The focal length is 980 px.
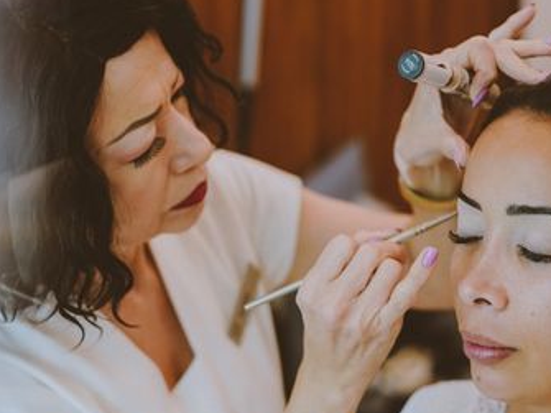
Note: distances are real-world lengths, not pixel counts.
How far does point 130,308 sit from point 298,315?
202mm

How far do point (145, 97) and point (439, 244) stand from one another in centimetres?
29

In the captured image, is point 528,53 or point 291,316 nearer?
point 528,53

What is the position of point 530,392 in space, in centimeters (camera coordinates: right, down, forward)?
(21, 15, 82)

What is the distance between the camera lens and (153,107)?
869 millimetres

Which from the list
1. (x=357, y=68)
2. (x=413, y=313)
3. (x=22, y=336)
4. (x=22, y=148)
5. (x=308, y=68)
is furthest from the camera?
(x=308, y=68)

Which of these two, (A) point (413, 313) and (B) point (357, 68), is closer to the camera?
(A) point (413, 313)

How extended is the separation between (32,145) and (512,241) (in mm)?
389

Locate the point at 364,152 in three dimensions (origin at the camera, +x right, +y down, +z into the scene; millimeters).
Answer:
(122, -75, 1342)

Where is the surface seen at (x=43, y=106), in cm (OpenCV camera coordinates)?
(-19, -8, 79)

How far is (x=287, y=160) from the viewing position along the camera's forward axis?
150 cm

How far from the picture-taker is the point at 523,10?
844 millimetres

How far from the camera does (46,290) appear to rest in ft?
2.88

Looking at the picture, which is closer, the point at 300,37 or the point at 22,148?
the point at 22,148

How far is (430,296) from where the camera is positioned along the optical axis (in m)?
0.98

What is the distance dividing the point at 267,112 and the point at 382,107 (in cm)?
32

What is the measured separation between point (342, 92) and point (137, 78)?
22.3 inches

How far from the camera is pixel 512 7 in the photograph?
0.92m

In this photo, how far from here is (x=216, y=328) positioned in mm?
1089

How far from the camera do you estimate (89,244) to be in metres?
0.88

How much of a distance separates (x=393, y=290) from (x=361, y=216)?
16.5 inches

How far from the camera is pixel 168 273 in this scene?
1107mm

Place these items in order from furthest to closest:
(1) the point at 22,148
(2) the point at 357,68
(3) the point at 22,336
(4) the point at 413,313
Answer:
(2) the point at 357,68 → (4) the point at 413,313 → (3) the point at 22,336 → (1) the point at 22,148
